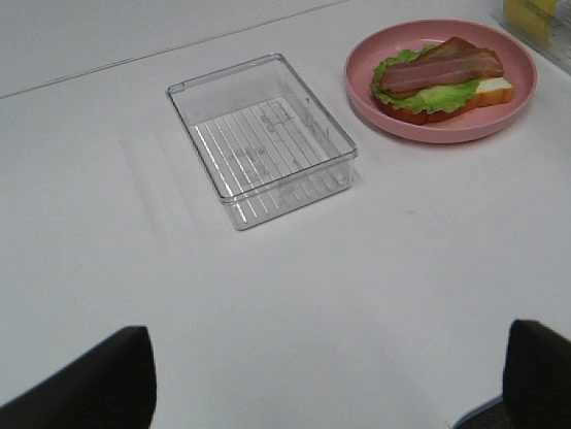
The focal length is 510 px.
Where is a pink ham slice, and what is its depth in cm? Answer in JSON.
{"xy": [455, 62], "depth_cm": 55.8}
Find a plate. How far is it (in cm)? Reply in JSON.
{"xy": [479, 123], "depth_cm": 54.1}
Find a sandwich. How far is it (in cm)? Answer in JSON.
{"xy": [436, 83], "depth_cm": 54.6}
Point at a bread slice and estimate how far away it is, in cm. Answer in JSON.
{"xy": [493, 90], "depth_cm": 54.6}
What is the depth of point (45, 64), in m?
0.667
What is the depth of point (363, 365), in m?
0.377
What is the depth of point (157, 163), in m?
0.534
